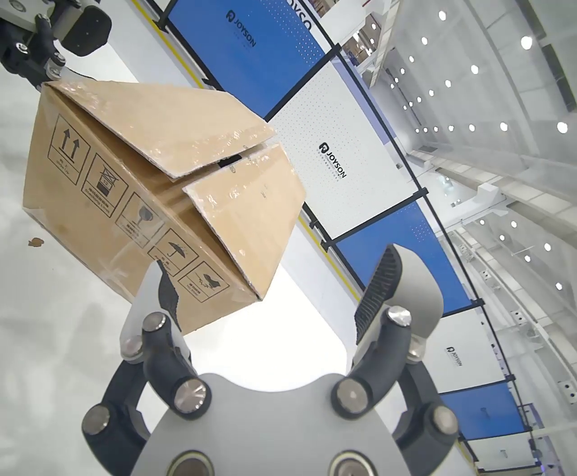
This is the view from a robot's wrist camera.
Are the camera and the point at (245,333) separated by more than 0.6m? No
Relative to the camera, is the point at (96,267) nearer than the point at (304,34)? Yes
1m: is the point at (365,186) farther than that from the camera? Yes
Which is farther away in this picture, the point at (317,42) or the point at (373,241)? The point at (373,241)
